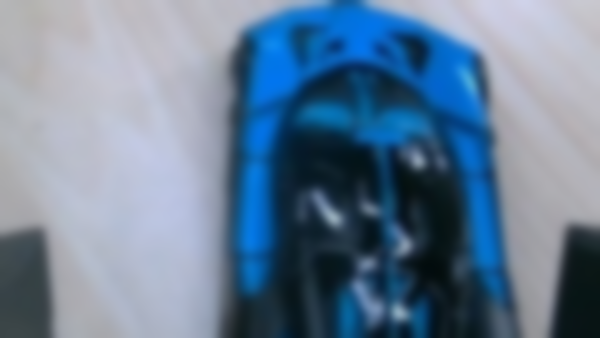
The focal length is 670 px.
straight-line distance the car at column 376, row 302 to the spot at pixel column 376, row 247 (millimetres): 12
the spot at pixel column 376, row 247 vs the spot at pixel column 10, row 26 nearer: spot at pixel column 376, row 247
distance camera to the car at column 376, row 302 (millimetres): 135
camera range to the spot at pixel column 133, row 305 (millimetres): 160
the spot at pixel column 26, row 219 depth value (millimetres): 168
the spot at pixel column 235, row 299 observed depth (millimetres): 140
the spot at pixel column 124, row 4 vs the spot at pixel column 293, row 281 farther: spot at pixel column 124, row 4
